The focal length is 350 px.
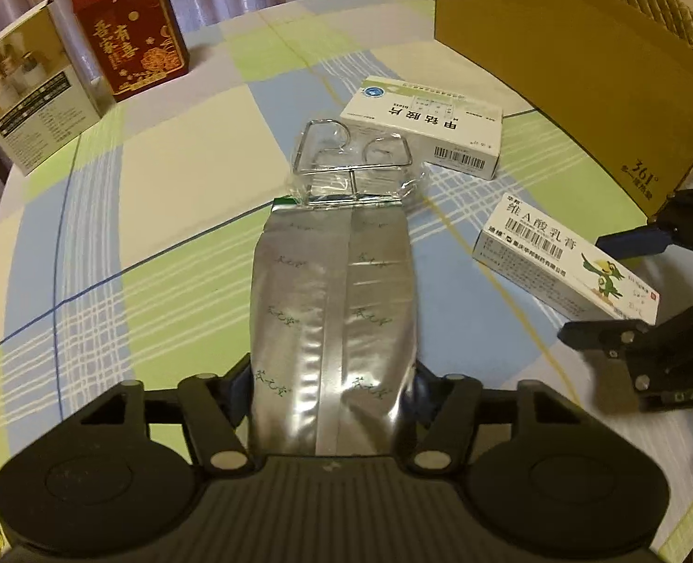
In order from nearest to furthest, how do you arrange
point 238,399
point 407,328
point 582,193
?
1. point 238,399
2. point 407,328
3. point 582,193

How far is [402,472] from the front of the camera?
5.8 centimetres

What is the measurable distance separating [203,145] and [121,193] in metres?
0.083

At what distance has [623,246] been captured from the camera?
17.2cm

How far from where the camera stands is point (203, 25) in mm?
1001

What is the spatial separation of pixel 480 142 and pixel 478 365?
0.494ft

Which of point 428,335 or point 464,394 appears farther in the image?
point 428,335

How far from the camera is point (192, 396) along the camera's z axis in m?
0.085

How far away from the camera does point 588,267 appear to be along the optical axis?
0.161 metres

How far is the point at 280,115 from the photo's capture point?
276mm

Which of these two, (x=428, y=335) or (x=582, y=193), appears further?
(x=582, y=193)

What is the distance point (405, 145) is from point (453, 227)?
62mm

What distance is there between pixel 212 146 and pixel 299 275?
18.1 centimetres

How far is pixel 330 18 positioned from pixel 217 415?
0.521m

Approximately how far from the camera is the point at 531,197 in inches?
8.66

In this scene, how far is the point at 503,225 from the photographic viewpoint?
178mm

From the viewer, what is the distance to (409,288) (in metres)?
0.147

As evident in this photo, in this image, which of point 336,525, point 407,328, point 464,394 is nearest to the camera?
point 336,525

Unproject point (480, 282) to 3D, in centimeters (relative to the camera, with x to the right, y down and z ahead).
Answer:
(7.8, 0.1, 19.1)

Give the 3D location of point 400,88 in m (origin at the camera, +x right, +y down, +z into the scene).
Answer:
(0.046, -0.157, 0.249)

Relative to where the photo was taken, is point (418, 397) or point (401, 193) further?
point (401, 193)

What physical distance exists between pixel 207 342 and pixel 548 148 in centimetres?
30.1

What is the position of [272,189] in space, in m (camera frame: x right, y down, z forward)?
(-0.051, -0.064, 0.233)
